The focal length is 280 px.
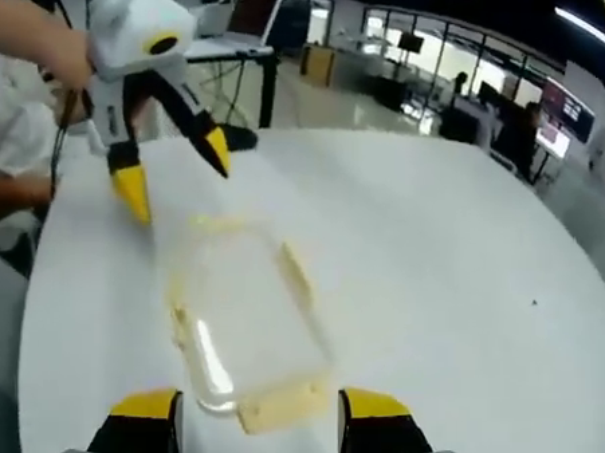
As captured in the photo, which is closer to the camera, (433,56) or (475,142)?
(475,142)

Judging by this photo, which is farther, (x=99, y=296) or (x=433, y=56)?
(x=433, y=56)

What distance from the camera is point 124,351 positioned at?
0.166 m

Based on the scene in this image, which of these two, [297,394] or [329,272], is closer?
[297,394]

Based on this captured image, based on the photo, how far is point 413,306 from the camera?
26.3 centimetres

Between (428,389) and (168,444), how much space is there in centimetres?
21.7

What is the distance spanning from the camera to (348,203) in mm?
377

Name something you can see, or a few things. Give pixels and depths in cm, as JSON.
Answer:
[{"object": "container", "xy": [242, 316], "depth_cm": 21.6}, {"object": "yellow latch", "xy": [285, 404], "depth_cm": 16.9}]

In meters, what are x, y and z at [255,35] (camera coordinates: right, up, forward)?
(-0.077, 0.394, 0.480)

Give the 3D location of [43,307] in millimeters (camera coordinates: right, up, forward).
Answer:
(-228, -67, 166)

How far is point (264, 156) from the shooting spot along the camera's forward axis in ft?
1.428

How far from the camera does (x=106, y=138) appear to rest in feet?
0.573

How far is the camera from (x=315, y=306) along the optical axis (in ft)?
0.786

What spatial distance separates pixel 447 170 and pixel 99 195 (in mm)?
666

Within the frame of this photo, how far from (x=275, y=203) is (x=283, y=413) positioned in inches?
9.38

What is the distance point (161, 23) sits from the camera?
0.471 ft

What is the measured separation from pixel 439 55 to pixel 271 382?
17.646 feet

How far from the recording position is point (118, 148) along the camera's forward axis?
0.598ft
